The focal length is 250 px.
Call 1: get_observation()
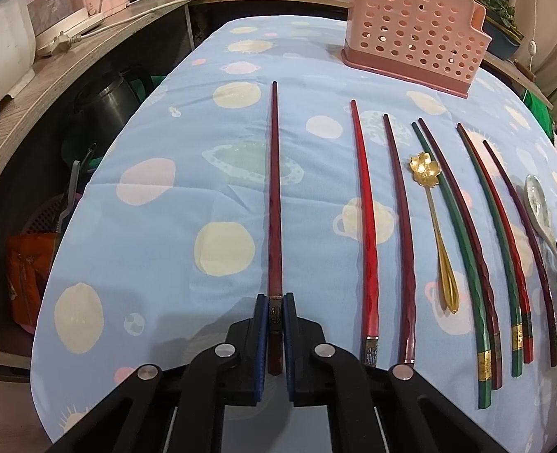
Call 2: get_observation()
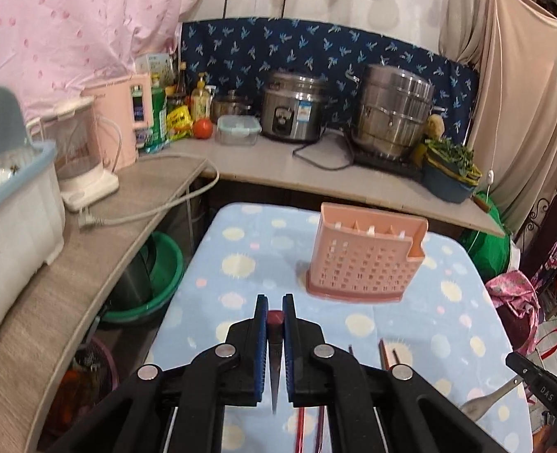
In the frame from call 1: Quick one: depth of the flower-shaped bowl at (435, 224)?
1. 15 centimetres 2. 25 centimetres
1
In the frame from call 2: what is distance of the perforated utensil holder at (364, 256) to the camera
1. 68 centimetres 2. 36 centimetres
2
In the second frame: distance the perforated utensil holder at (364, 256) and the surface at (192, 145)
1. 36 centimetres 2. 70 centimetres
2
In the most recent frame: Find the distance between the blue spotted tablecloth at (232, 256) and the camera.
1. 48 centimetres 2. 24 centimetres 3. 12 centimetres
1
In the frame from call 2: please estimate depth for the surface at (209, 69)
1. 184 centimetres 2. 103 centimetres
2
